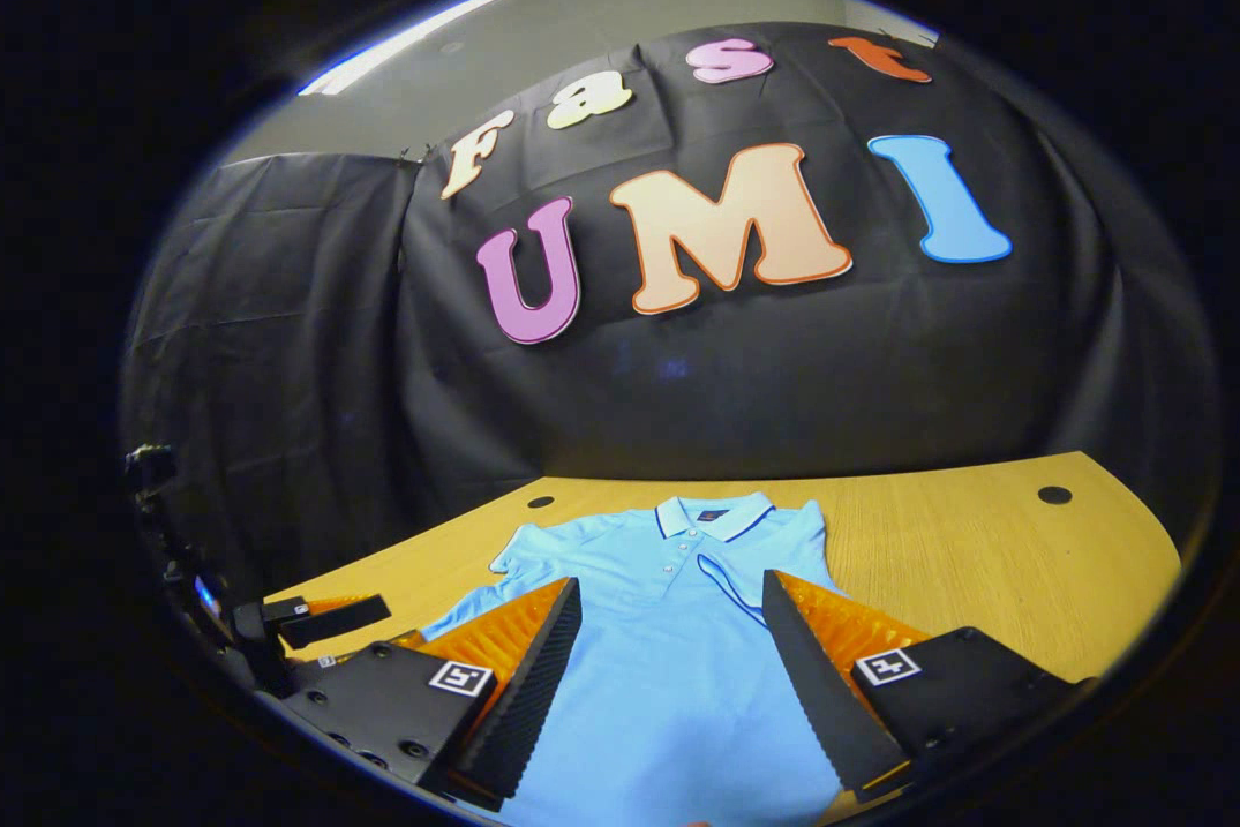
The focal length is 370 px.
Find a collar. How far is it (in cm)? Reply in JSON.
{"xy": [743, 508], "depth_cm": 49.4}
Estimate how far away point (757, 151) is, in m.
0.458
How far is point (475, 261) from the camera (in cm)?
69.2
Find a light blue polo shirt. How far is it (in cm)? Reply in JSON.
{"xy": [707, 684], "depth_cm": 21.8}
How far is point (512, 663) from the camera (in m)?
0.076
